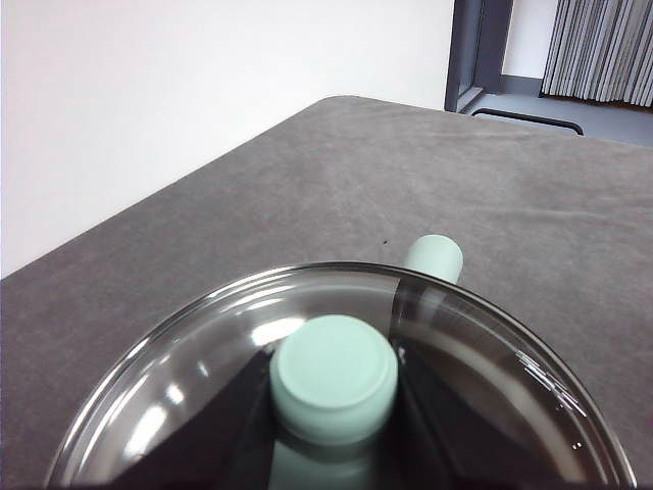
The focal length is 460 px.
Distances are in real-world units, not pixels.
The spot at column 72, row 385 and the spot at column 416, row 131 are 0.55 m apart.
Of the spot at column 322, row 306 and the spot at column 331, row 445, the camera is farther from the spot at column 322, row 306.
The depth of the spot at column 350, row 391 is 0.10 m.
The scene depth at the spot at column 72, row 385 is 0.34 m.
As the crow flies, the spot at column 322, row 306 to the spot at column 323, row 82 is 0.70 m.
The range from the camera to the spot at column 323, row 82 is 0.80 m.
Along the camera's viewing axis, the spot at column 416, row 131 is 0.69 m out.
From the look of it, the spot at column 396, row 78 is 1.04 m from the camera.
